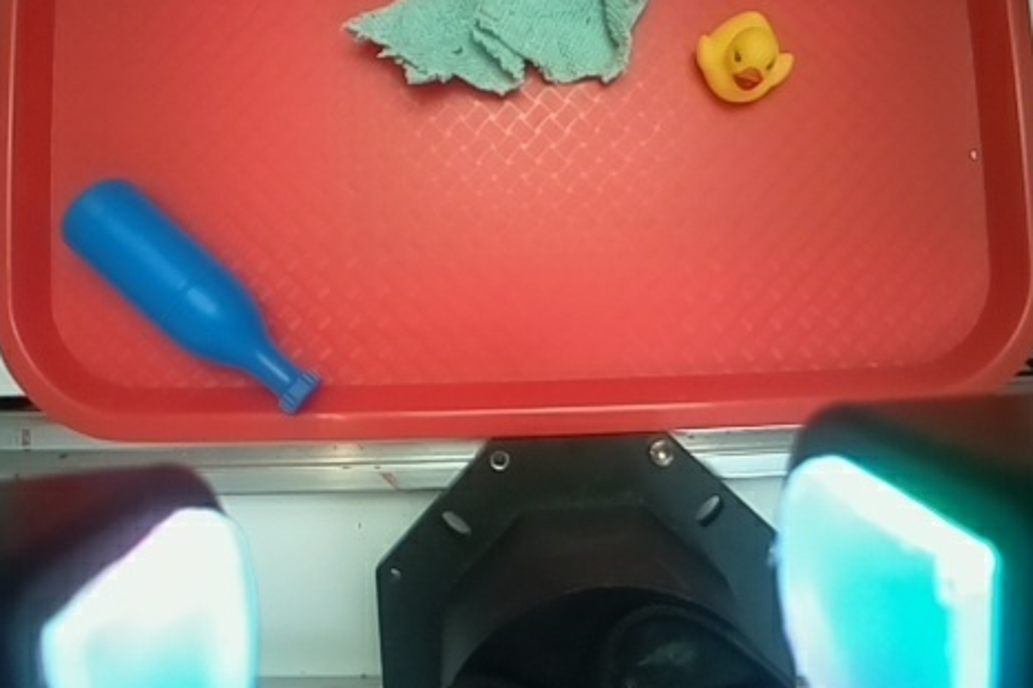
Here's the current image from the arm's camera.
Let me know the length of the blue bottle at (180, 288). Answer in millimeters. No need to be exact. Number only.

112

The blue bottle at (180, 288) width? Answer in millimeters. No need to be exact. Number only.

31

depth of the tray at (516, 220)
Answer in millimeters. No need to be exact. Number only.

282

